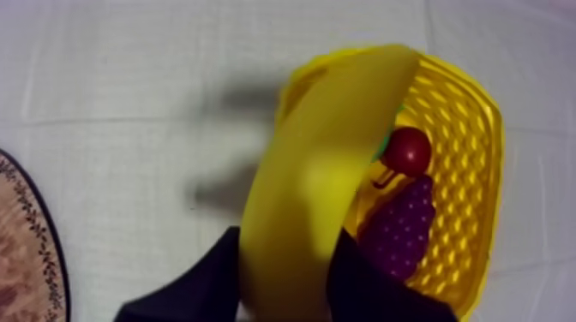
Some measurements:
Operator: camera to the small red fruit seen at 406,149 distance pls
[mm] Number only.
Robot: 273
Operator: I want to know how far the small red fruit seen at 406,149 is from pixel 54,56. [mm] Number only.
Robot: 382
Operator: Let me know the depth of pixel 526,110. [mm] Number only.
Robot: 329
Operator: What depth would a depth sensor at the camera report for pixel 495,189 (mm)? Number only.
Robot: 223
